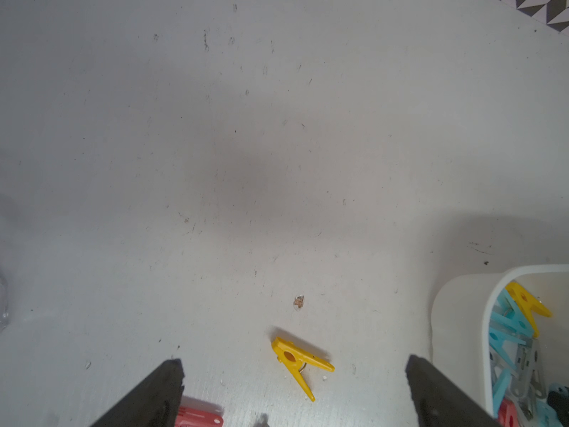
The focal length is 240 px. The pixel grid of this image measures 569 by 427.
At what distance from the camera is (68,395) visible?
0.160 m

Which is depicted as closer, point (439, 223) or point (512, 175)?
point (439, 223)

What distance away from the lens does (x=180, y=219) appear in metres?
0.194

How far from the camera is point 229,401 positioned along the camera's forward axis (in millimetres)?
186

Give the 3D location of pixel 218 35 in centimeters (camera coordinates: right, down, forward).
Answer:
(-6.3, -15.6, 22.3)

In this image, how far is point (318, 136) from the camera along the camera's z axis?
0.775 ft

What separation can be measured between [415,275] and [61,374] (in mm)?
305

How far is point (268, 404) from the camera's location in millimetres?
194

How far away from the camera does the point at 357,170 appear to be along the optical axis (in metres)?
0.242

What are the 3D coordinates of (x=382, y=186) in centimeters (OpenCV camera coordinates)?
(9.7, -2.5, 24.7)

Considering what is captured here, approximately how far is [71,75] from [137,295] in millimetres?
177

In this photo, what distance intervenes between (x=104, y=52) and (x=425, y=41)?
0.332 meters

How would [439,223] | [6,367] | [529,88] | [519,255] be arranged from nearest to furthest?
[6,367] < [439,223] < [519,255] < [529,88]

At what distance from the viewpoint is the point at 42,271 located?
16.4 centimetres

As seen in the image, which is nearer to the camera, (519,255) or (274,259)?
(274,259)

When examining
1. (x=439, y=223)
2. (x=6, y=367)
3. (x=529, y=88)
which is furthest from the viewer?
(x=529, y=88)

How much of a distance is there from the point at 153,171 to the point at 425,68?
1.007 ft

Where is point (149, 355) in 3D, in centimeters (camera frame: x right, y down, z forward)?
(-10.4, 10.2, 17.6)

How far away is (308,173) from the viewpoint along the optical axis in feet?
0.748

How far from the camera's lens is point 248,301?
199 millimetres

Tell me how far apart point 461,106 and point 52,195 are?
16.12 inches

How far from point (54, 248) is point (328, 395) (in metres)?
0.248

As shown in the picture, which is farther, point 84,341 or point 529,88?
point 529,88
